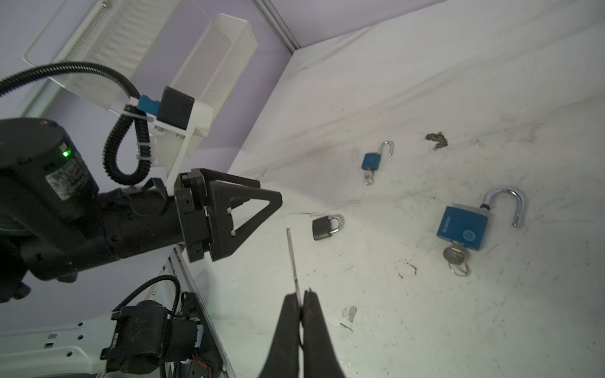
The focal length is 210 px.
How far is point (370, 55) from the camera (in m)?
0.459
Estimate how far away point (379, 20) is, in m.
0.504
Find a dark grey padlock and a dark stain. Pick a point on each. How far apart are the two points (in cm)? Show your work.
Dark grey padlock: pixel (322, 227), depth ≈ 33.7 cm
Dark stain: pixel (438, 137), depth ≈ 29.4 cm
Difference across the image ≈ 20.0 cm
Depth difference = 33.7 - 29.4 = 4.3 cm
Distance = √(difference across the image² + depth difference²) = √(20.0² + 4.3²) = 20.5 cm
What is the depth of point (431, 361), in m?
0.207
